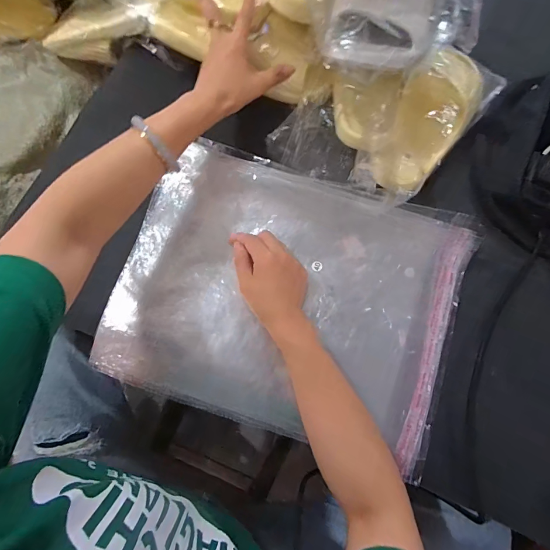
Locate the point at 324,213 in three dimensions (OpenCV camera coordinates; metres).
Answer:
(0.063, -0.078, 0.430)

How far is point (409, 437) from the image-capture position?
0.38 meters

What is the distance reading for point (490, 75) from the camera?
511 mm

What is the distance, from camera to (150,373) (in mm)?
386

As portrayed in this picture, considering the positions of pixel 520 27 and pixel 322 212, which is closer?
pixel 322 212

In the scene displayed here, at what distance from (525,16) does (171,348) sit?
0.77m

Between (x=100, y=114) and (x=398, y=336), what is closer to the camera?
(x=398, y=336)

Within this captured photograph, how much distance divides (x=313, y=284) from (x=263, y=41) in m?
0.31

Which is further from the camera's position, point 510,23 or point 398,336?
point 510,23

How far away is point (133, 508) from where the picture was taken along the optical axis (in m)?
0.26

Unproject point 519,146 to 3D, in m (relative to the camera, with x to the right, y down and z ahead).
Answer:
(0.327, -0.172, 0.454)

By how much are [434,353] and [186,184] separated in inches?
14.48

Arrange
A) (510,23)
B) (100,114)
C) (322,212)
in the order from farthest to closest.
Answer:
(510,23) → (100,114) → (322,212)

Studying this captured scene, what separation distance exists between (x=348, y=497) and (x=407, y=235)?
0.29 m

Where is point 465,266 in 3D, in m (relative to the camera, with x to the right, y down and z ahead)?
(0.231, -0.010, 0.411)

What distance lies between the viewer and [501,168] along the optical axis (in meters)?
0.45

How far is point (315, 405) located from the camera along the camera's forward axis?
0.36 metres

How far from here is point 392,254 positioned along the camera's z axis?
419mm

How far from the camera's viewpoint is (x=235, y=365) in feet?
1.28

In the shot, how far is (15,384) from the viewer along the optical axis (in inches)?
9.35

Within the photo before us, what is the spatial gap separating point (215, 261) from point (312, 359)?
16.7cm

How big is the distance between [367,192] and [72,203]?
0.32 metres

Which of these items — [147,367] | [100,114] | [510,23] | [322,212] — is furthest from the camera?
[510,23]
